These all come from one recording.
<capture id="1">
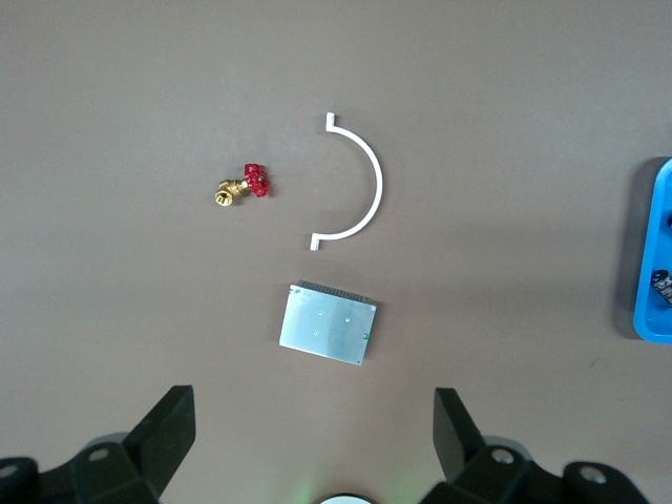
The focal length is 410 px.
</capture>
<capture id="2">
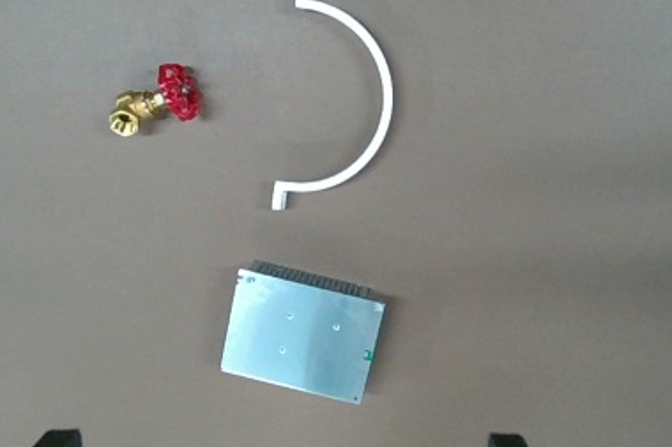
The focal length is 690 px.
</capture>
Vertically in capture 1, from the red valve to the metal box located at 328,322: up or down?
Down
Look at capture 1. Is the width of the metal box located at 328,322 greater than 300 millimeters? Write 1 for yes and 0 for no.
0
